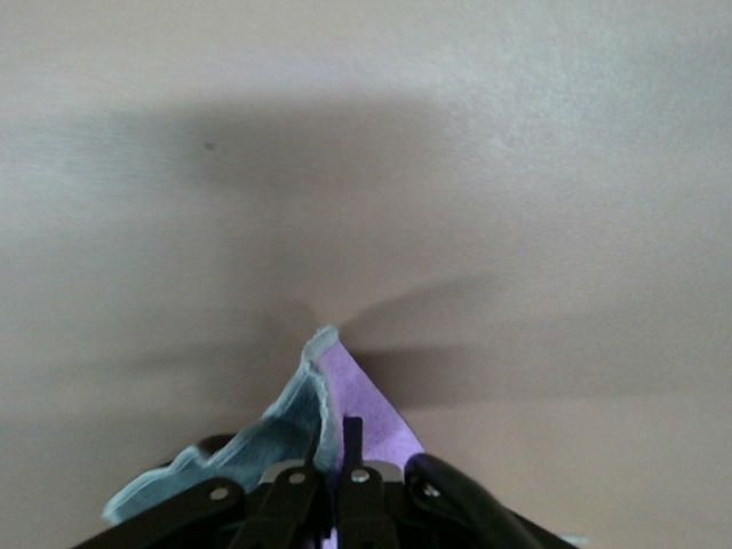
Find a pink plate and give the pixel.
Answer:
I can't spot any pink plate.
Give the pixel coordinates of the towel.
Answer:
353,396
